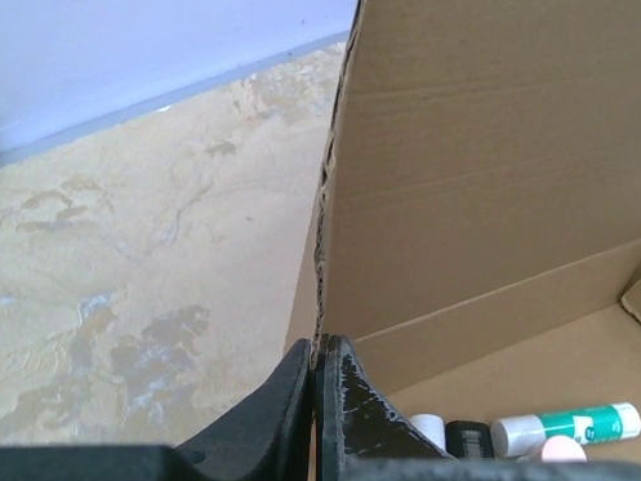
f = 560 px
**Tell me the distance from the viewpoint to pixel (397, 3). Measure in millimetres. A rough figure will do.**
The estimated depth of pixel (397, 3) from the camera is 114 mm.

**Find the difference in distance from the camera, pixel (125, 71) versus pixel (219, 461). Measure in millimetres. A rough figure will do.**
Behind pixel (219, 461), at a greater camera distance, sits pixel (125, 71), by 399 mm.

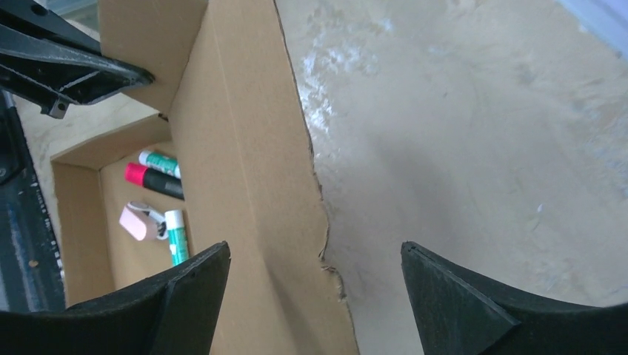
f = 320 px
**Tell me the distance from the viewpoint to pixel (135, 38). Measure in millimetres. A rough figure will do.**
The estimated depth of pixel (135, 38) from the camera is 221 mm.

**Find the difference in distance from the camera, pixel (560, 36) versus pixel (205, 237). Measure in millimetres. A rough figure will do.**
Behind pixel (205, 237), at a greater camera distance, sits pixel (560, 36), by 54 mm.

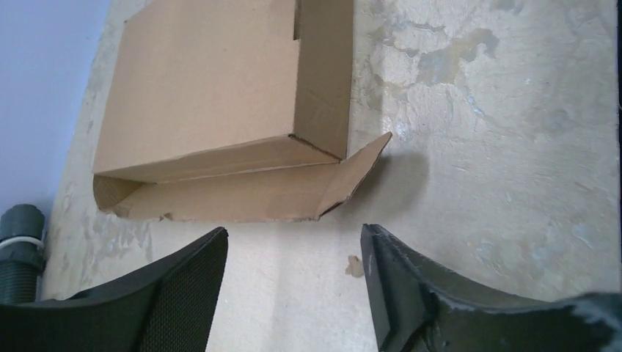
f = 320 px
**Tell me the distance from the viewpoint to pixel (158, 244). Measure in millimetres. A rough figure will do.**
The estimated depth of pixel (158, 244) from the camera is 335 mm.

**Find the difference in distance from the camera, pixel (321, 225) versus pixel (534, 117). Measure in millimetres. A rough figure will do.**
Behind pixel (534, 117), at a greater camera distance, sits pixel (321, 225), by 60 mm.

